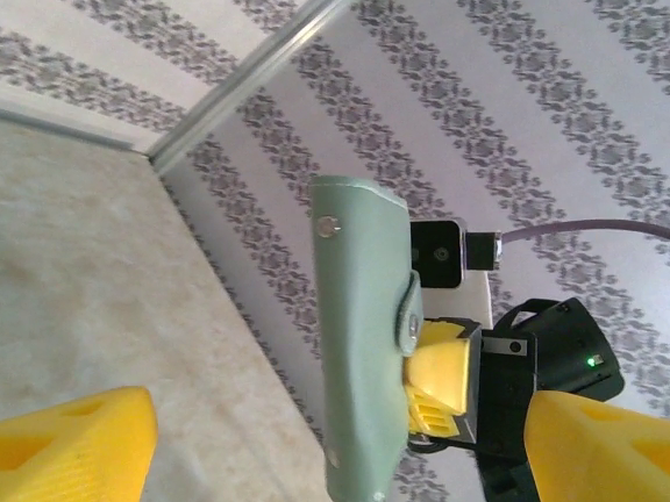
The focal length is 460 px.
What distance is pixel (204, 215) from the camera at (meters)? 0.87
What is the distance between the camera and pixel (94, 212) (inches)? 24
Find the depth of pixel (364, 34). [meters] 0.77
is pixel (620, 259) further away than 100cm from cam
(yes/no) No.
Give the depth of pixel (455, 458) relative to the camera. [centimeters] 74
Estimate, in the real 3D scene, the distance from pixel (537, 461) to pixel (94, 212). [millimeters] 648
